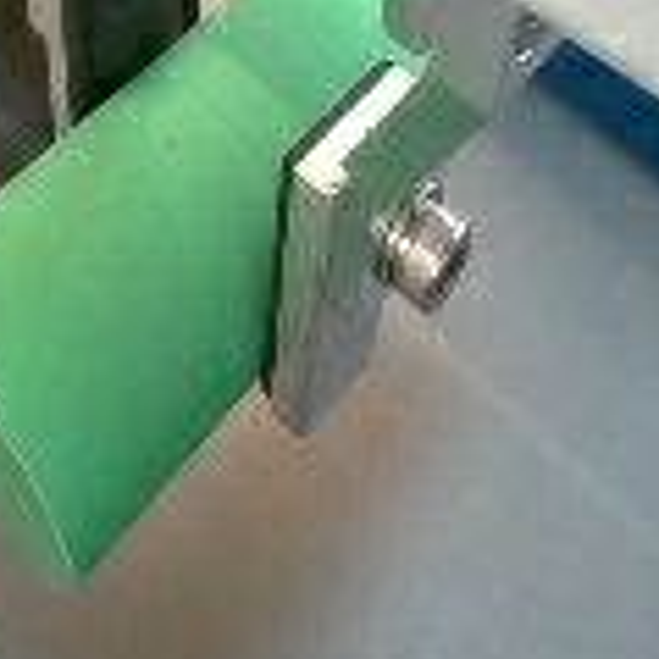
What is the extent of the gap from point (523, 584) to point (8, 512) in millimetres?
156

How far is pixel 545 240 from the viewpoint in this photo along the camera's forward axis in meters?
0.30

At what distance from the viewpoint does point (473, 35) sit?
10.1cm

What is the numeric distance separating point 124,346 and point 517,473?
0.538 feet

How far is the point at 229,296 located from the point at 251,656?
0.11m

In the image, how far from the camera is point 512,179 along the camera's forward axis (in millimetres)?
311

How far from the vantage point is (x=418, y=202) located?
11.3 centimetres

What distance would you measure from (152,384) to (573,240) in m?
0.21

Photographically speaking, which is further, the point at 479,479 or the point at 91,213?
the point at 479,479

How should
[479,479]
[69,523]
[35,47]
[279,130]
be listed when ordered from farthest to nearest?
[35,47], [479,479], [279,130], [69,523]

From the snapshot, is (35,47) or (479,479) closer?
(479,479)

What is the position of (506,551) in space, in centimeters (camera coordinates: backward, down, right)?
(-23.9, 4.5, 4.6)

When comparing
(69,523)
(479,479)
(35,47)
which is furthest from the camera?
(35,47)

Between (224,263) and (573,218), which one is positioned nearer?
(224,263)

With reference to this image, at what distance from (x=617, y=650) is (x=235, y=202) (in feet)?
0.51

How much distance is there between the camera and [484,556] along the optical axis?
0.777 ft

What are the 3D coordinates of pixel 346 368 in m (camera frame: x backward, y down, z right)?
(-0.132, 0.004, 0.002)

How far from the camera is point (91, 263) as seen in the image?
111 mm

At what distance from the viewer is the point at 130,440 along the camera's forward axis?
11.1cm

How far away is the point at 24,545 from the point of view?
116mm

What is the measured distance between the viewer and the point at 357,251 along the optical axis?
0.11m

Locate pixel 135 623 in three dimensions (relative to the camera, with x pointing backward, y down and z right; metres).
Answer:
(-0.210, 0.055, -0.048)

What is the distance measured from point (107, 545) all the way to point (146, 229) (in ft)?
0.11
